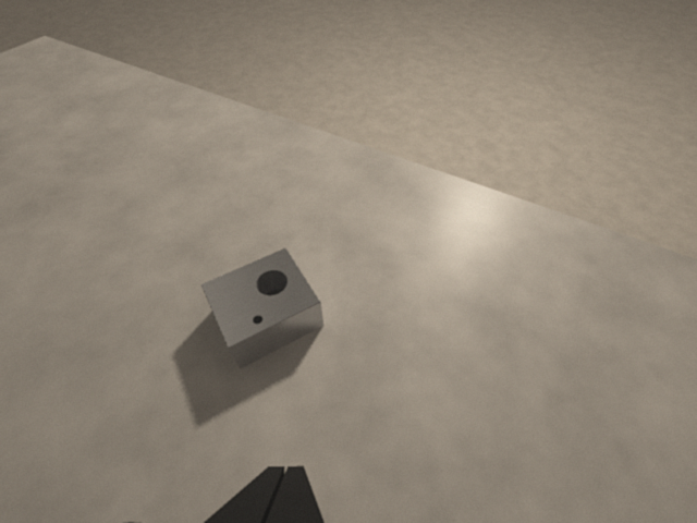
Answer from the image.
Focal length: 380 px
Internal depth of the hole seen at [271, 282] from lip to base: 2.7 centimetres
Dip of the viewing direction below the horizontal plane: 52°
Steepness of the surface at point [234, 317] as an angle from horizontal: 0°
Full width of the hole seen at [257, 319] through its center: 0.7 centimetres
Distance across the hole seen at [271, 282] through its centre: 2.4 centimetres
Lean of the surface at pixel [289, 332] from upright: 0°
